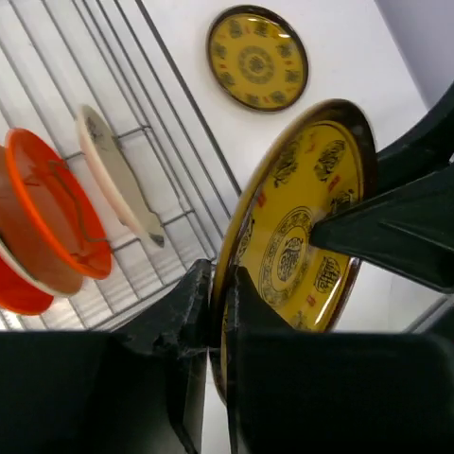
**Suppose the robot wants the dish rack at column 18, row 61 to leave its view as fast as possible. Should it rotate the camera left or right?**
Right.

**In photo terms, if a rope tied to the orange plate at column 51, row 196 is pulled rightwards, does the orange plate at column 51, row 196 move toward the centre or away from the centre?**
Toward the centre.

